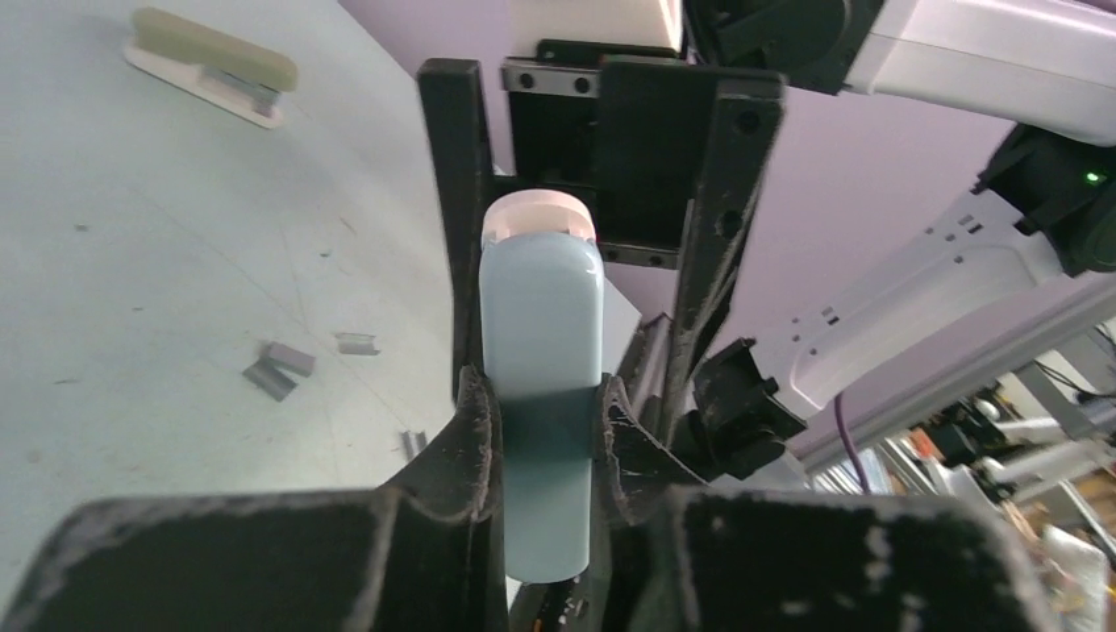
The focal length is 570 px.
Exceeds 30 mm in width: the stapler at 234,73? yep
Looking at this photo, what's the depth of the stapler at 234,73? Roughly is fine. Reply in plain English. The stapler at 234,73 appears at a camera distance of 42 cm.
